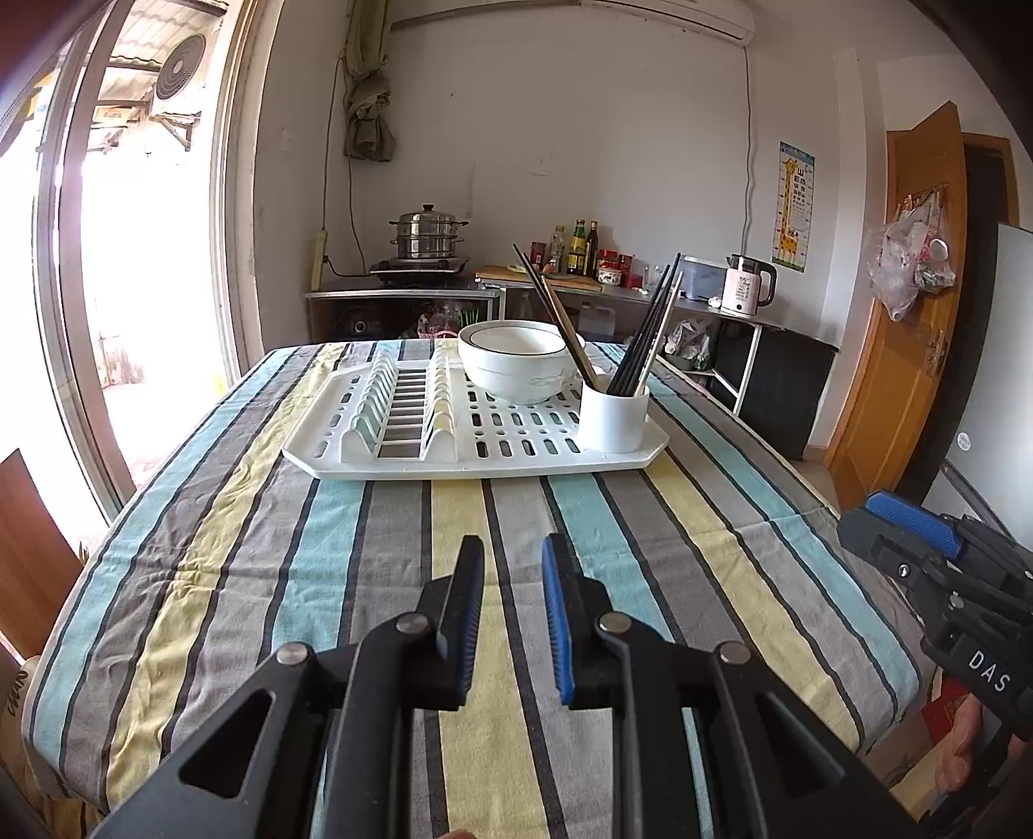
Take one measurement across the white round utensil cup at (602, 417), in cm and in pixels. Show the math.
Actual size ≈ 6.5 cm
Edges: (580, 415), (644, 422)
Size in pixels = sqrt((644 - 580)^2 + (422 - 415)^2) = 64 px
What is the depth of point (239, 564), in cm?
23.3
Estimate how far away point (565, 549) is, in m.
0.108
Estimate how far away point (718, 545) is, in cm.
29.0
